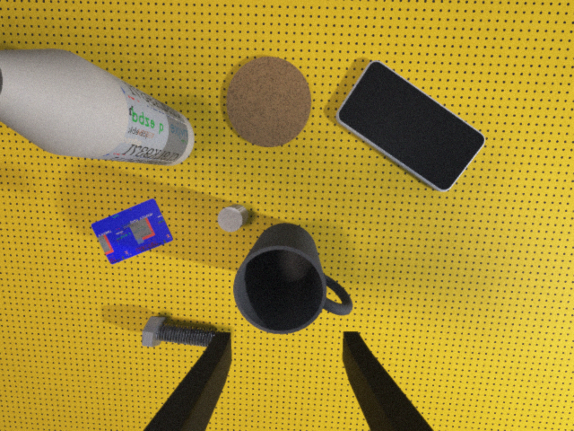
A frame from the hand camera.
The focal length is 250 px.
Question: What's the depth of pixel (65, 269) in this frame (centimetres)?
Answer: 30.3 centimetres

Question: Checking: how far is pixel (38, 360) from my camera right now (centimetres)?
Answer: 32.4 centimetres

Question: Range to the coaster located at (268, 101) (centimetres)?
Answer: 26.0 centimetres

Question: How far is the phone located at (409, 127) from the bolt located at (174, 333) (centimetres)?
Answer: 34.4 centimetres

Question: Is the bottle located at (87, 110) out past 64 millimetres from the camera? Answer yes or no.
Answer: yes

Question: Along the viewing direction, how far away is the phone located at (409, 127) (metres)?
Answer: 0.254 metres

